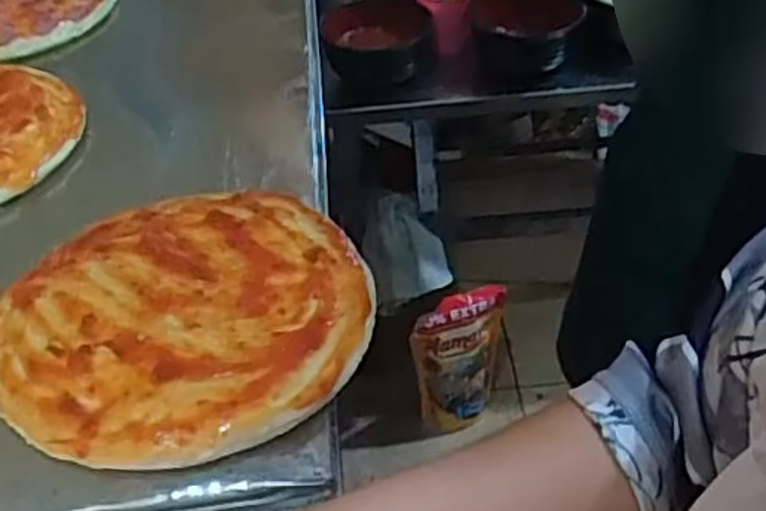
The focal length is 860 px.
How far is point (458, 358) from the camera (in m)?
1.27
